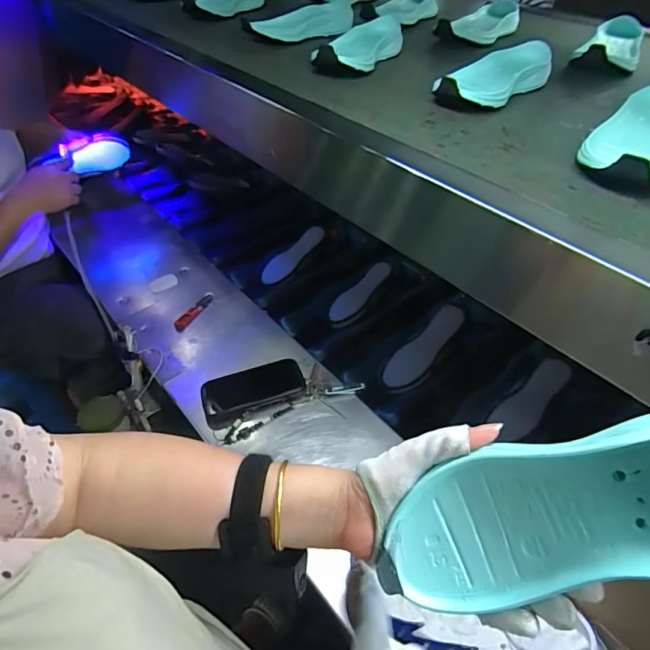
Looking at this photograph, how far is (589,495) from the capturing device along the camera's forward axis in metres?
0.24

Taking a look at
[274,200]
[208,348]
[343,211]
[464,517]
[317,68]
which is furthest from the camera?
[274,200]

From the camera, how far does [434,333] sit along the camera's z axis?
814mm

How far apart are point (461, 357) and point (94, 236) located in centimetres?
89.4

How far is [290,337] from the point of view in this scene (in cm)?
82.7

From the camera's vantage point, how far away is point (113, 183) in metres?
1.19

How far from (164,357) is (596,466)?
0.69 meters

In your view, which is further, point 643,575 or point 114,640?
point 643,575

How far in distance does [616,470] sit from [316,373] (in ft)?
1.80

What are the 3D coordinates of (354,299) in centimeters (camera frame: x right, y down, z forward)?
(6.3, -5.4, 91.7)

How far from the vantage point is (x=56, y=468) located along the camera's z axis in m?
0.27

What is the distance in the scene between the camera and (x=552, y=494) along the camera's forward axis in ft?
0.81

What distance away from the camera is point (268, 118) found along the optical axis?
1.786 ft

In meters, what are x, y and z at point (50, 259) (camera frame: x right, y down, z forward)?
(-0.638, -0.153, 1.006)

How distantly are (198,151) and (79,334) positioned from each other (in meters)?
0.75

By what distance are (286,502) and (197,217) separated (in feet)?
3.48

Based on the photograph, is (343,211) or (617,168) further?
(343,211)

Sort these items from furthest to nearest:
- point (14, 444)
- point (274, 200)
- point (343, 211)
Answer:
point (274, 200)
point (343, 211)
point (14, 444)

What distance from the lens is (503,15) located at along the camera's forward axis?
0.76 m

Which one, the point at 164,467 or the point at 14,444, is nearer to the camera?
the point at 14,444

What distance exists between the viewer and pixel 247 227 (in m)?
1.17

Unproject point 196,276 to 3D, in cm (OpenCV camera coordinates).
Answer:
(-27.8, -10.6, 94.1)

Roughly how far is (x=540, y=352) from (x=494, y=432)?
62.6 cm
